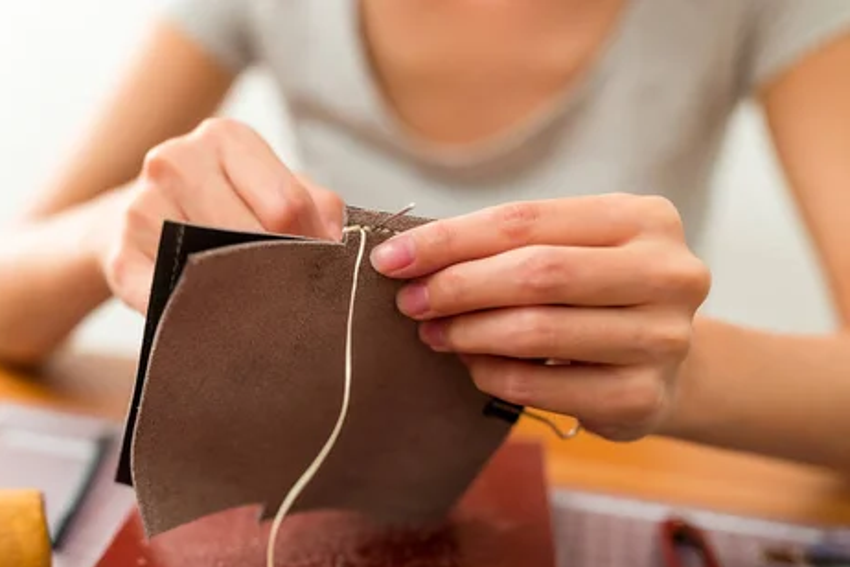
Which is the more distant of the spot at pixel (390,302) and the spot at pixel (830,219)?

the spot at pixel (830,219)

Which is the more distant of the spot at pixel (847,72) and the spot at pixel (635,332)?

the spot at pixel (847,72)

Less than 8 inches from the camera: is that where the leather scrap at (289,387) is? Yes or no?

no

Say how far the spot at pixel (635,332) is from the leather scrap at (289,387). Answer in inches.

4.1 inches

